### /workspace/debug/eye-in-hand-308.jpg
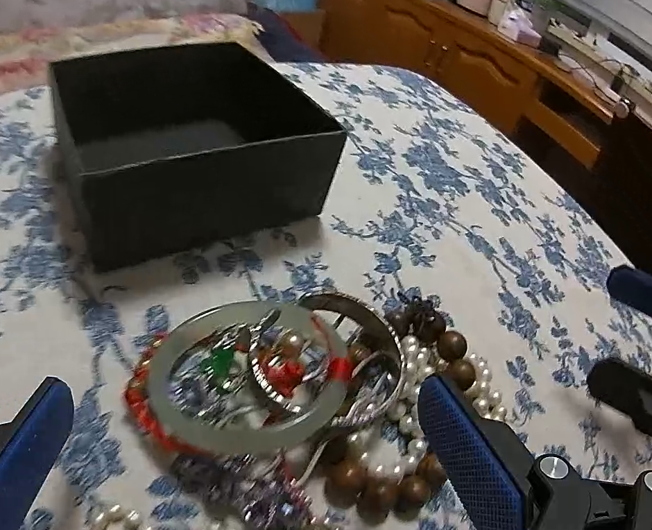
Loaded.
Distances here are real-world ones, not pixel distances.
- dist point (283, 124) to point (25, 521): 235 mm
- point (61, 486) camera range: 111 mm
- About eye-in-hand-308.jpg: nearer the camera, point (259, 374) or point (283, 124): Point (259, 374)
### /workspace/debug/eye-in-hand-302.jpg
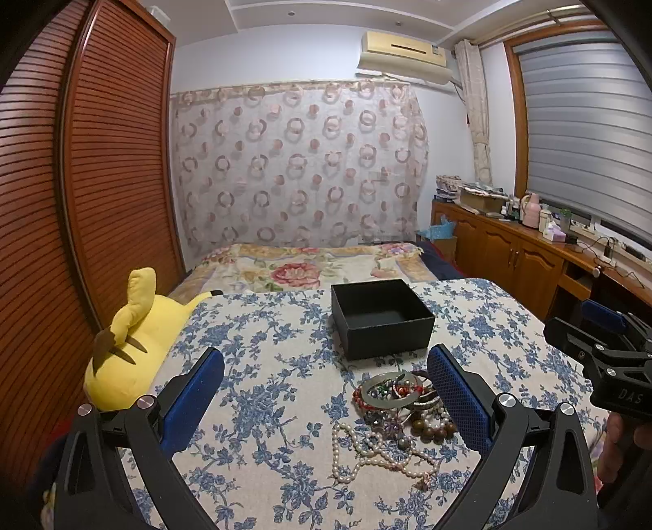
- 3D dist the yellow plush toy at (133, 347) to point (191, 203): 1918 mm
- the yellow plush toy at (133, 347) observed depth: 445 mm
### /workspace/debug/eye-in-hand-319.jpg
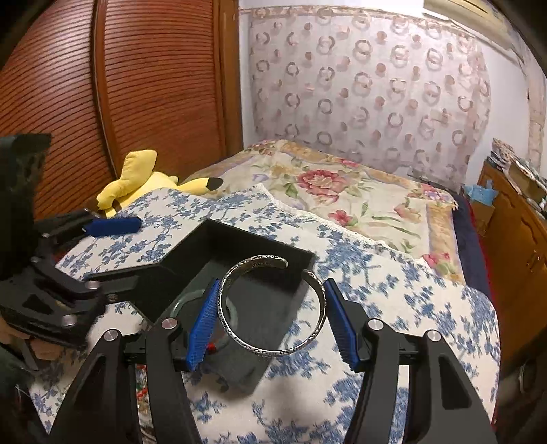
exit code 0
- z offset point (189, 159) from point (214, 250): 799 mm
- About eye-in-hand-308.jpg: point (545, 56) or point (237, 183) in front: Point (237, 183)
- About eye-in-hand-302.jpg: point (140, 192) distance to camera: 852 mm
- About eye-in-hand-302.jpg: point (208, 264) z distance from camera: 1319 mm
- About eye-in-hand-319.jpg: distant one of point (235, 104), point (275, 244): Point (235, 104)
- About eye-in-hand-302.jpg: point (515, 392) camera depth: 233 mm
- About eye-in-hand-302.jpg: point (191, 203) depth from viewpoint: 2024 mm
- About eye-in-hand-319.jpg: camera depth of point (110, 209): 506 mm
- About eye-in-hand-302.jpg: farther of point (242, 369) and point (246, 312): Point (246, 312)
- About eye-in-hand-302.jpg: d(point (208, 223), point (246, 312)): 1973 mm
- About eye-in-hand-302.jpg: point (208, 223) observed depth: 2119 mm
